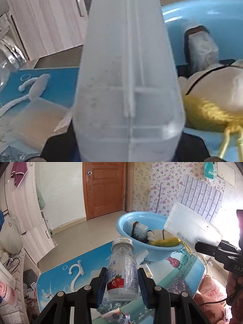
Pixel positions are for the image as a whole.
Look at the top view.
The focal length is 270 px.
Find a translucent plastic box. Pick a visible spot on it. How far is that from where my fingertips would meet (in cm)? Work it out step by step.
Where the fingertips would meet: pixel (127, 117), depth: about 12.9 cm
Translucent plastic box: pixel (125, 80), depth: about 8.5 cm
Forward = object depth - fingertip depth = 8.5 - 12.9 = -4.4 cm
Right of the fingertips: about -0.1 cm
Down from the fingertips: about -2.5 cm
Total distance = sqrt(forward^2 + right^2 + down^2) = sqrt((-4.4)^2 + (-0.1)^2 + (-2.5)^2) = 5.1 cm
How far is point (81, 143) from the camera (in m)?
0.079
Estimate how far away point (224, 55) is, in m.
0.359
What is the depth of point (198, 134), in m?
0.177
